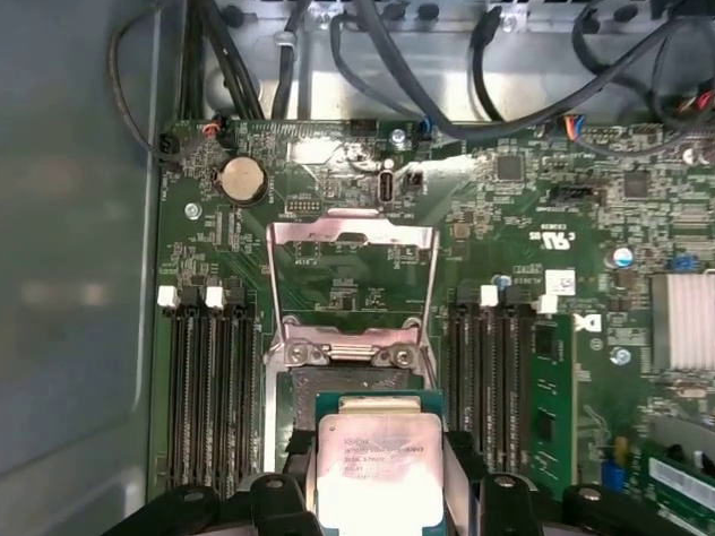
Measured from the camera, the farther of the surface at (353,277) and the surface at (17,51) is the surface at (353,277).
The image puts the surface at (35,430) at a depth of 13.3 cm.
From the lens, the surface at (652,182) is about 20.7 cm away.
